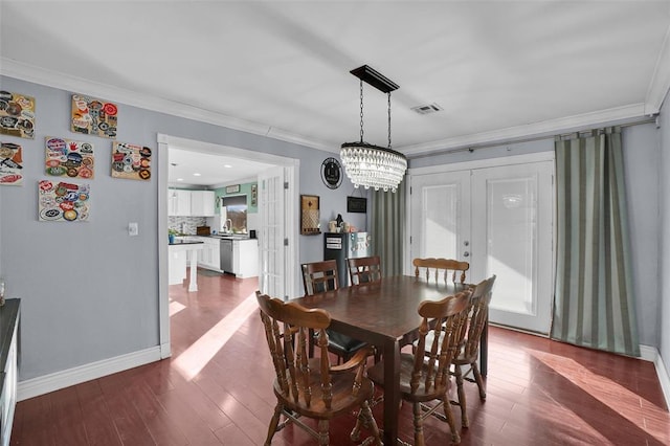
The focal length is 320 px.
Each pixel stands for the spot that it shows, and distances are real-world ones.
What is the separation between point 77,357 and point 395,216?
4.01m

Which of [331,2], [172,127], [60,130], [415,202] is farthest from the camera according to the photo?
[415,202]

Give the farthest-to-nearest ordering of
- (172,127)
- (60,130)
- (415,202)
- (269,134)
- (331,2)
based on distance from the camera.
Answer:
(415,202) > (269,134) > (172,127) > (60,130) > (331,2)

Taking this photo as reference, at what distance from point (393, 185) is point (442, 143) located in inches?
85.6

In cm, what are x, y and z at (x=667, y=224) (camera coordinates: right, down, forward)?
(263, 1, 257)

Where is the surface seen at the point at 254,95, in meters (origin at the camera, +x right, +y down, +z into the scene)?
(-0.73, -1.15, 2.94)

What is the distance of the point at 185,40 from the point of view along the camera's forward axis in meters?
2.04

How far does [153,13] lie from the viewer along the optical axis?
179 cm

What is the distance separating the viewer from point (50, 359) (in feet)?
8.25

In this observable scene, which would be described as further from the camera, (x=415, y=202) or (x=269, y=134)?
(x=415, y=202)

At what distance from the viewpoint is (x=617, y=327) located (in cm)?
320

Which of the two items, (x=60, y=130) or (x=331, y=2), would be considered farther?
(x=60, y=130)

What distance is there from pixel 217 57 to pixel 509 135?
11.0 feet

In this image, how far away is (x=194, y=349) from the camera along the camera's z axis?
3342mm

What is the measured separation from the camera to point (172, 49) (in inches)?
84.8

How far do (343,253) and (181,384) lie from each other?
2.50 m

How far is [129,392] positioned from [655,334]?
15.3ft

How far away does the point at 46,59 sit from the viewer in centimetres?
227

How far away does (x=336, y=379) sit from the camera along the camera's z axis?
5.91ft

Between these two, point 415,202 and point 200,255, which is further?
point 200,255

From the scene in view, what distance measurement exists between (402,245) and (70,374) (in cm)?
400

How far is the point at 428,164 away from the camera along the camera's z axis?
186 inches

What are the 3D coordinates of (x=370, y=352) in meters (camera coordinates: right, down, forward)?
(0.18, 0.65, 1.64)
